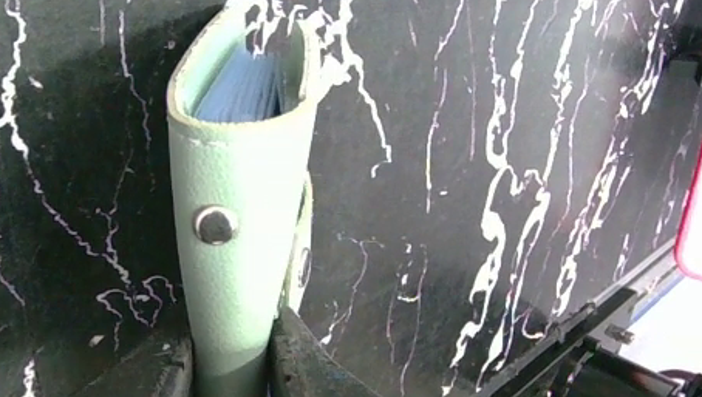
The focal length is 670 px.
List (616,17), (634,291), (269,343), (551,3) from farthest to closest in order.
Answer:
(634,291), (616,17), (551,3), (269,343)

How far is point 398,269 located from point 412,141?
51 mm

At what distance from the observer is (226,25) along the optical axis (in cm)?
14.7

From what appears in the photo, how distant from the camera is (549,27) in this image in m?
0.289

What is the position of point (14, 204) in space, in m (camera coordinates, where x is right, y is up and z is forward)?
(-0.069, -0.001, 0.128)

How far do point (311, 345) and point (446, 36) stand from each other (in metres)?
0.146

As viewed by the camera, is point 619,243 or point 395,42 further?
point 619,243

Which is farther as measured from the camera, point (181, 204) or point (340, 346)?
point (340, 346)

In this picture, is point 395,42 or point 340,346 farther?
point 340,346

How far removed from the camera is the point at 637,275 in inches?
21.29

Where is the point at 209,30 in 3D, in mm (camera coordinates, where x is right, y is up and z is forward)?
(-30, 35, 139)

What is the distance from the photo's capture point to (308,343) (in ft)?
0.380

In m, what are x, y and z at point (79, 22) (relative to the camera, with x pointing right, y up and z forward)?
(-0.054, 0.035, 0.128)

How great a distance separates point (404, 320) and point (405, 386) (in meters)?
0.041

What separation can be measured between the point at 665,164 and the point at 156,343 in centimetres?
45.2

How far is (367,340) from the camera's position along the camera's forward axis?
0.258 metres

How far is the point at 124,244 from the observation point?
0.505 feet

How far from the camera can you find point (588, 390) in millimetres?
439

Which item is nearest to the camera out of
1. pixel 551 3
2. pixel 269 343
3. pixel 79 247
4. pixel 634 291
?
pixel 269 343

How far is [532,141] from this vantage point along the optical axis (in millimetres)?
312

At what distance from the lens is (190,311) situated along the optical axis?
0.361 feet

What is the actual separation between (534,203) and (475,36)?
118 mm

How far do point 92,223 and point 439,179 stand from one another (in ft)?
0.484
